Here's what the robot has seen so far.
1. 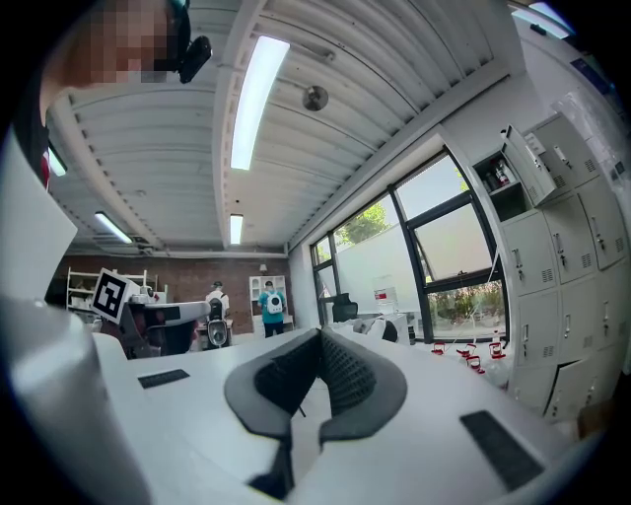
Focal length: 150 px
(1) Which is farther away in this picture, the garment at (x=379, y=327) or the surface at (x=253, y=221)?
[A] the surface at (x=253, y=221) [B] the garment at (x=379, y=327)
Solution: A
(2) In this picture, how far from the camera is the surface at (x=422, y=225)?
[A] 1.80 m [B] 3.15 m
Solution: A
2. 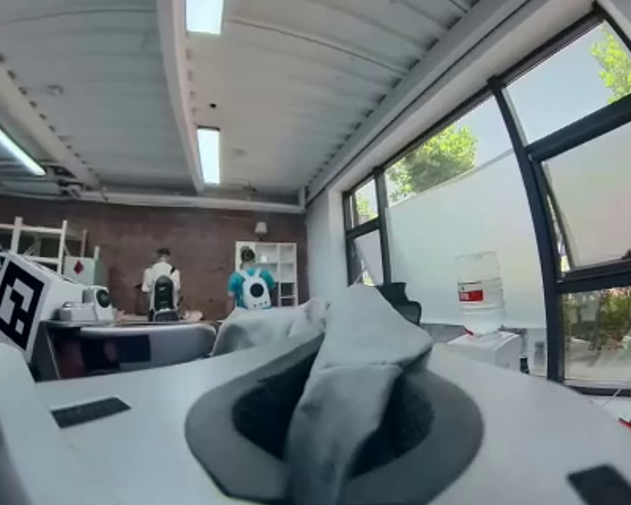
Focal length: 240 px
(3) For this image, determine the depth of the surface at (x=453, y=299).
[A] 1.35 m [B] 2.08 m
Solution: B
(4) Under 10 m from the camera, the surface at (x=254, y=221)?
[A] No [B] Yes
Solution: B
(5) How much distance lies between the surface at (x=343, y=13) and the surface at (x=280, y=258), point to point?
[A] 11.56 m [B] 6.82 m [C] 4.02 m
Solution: C
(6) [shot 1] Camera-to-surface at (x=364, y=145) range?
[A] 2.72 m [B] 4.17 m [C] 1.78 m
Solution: C
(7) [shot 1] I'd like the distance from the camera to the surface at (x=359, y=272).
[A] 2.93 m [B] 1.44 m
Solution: A
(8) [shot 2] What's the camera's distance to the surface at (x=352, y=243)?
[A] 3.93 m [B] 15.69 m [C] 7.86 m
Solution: A
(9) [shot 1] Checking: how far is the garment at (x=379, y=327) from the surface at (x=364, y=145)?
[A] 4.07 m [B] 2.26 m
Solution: B
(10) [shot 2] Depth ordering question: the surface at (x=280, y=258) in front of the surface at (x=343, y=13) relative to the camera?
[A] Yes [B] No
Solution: B
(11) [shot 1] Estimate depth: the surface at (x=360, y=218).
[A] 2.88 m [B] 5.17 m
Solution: A
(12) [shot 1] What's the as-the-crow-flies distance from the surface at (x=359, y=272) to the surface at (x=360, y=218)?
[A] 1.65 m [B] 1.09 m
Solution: B
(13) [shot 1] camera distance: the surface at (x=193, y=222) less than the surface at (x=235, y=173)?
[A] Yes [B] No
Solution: B
